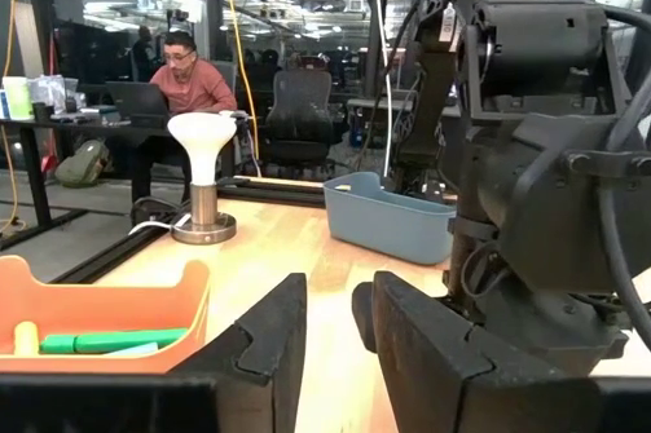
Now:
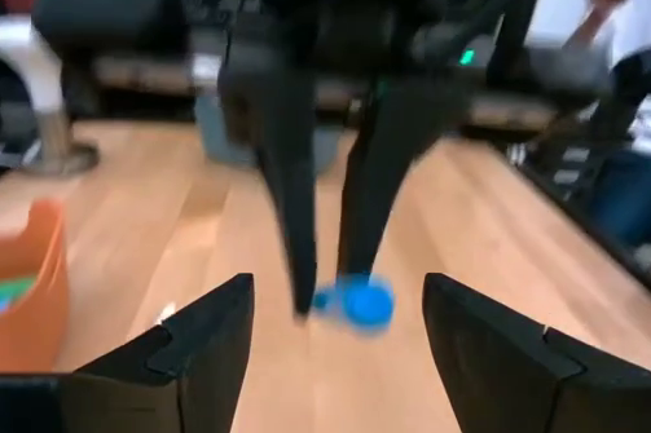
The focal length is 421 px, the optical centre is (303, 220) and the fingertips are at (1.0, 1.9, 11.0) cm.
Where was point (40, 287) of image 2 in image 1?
[193, 333]
